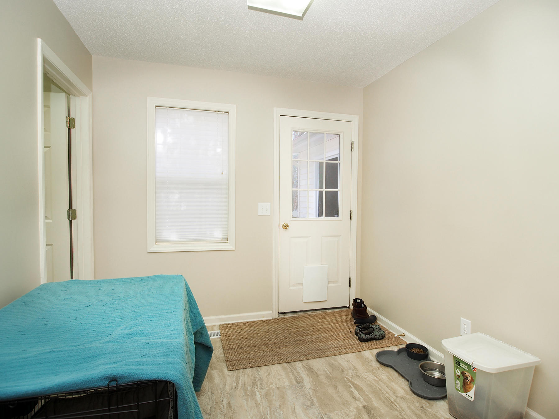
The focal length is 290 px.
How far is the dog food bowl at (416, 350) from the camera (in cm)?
225.4
